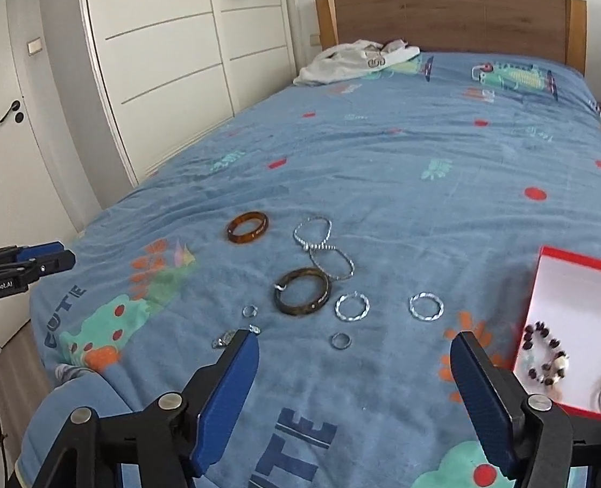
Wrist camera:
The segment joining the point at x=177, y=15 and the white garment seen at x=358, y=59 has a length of 35.8 in.
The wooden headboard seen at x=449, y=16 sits 52.6 in from the camera.
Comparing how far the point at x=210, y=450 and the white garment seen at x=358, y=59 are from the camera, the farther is the white garment seen at x=358, y=59.
